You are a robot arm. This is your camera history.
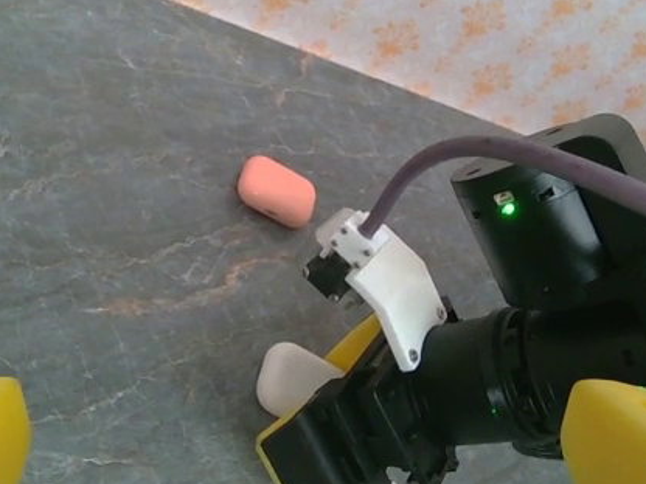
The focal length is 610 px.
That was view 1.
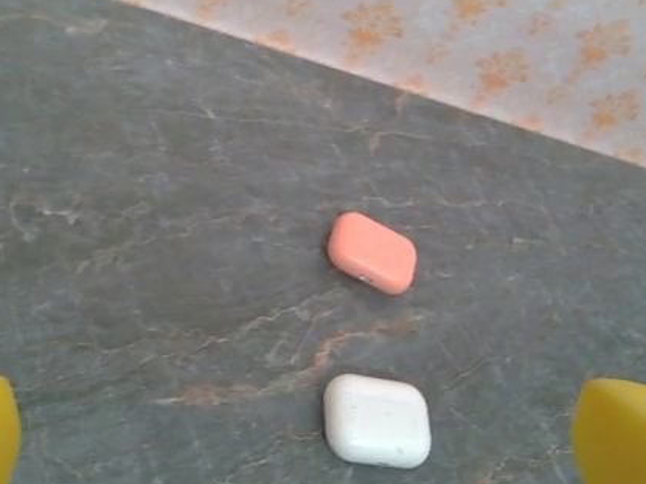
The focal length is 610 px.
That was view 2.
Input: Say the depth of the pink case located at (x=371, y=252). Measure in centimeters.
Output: 39.0
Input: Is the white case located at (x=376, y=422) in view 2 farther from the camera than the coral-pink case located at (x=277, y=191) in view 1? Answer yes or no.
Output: no
